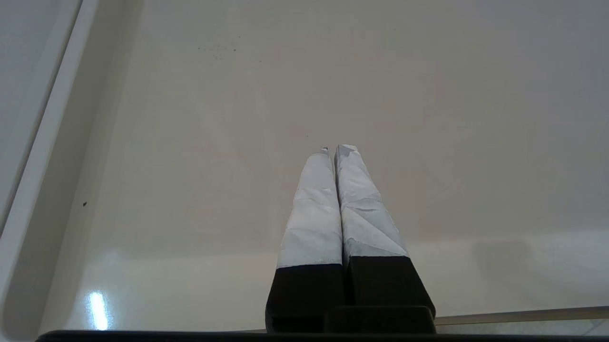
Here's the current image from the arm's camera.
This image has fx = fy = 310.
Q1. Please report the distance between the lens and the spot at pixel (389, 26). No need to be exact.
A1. ~280 millimeters

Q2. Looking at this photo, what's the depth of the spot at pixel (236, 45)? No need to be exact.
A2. ~271 millimeters

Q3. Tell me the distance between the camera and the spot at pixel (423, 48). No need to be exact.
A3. ~270 millimeters

